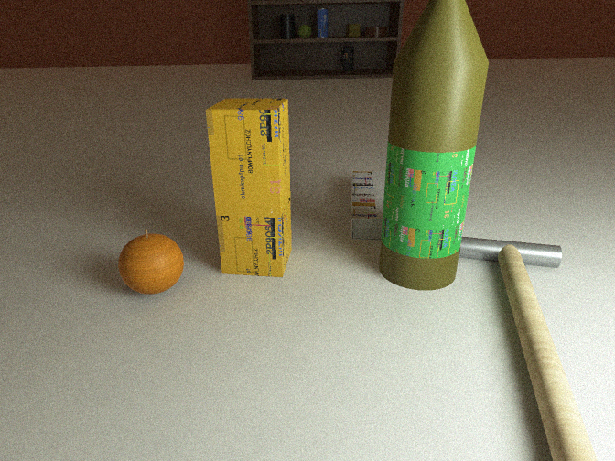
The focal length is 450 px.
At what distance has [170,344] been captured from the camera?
41.6 cm

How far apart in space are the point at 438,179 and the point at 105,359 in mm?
354

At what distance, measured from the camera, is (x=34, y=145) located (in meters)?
1.10

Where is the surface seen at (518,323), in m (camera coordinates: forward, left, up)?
(0.419, -0.193, -0.085)

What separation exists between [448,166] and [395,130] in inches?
2.46

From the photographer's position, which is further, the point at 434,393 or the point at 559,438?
the point at 434,393

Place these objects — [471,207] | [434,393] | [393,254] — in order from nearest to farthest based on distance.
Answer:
[434,393] → [393,254] → [471,207]

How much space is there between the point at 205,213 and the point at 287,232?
0.678 feet

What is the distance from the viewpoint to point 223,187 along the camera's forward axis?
0.48 meters

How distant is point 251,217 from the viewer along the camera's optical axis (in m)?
0.50

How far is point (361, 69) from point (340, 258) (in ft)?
7.13

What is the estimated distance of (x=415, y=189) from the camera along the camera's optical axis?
45.4 cm

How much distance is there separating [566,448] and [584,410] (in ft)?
0.24

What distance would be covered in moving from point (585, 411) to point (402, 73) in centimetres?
31.9

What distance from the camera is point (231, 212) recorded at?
1.627 feet

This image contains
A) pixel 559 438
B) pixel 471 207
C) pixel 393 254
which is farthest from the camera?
pixel 471 207

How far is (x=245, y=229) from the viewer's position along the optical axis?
0.50m

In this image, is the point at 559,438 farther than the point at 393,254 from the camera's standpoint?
No

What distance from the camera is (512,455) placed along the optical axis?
1.024ft

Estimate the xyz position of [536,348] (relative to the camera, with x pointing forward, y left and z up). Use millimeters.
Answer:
(376, -188, -97)

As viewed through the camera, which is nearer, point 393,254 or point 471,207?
point 393,254

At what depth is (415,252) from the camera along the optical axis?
481mm

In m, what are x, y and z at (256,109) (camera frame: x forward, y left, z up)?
(0.447, 0.051, 0.121)
